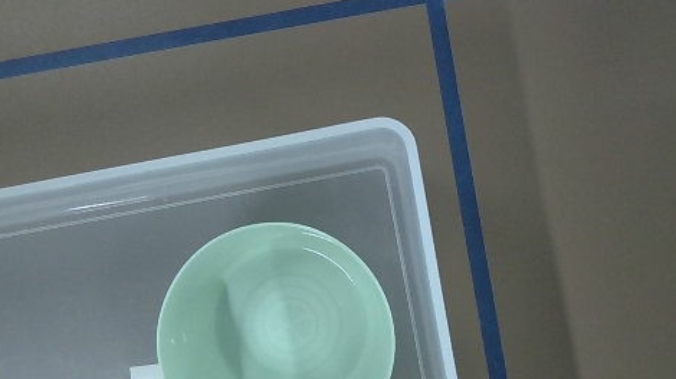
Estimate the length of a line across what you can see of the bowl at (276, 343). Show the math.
True size: about 12.4 cm
Opposite edges: (157, 343), (394, 343)
Size in pixels = 394 - 157 = 237 px
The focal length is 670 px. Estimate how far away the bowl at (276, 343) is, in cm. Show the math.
Depth = focal length * true size / size in pixels = 670 * 12.4 / 237 = 35.1 cm
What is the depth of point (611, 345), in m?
0.375
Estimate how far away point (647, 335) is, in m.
0.374
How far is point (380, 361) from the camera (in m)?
0.363
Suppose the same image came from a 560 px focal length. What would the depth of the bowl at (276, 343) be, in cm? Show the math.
Depth = focal length * true size / size in pixels = 560 * 12.4 / 237 = 29.3 cm
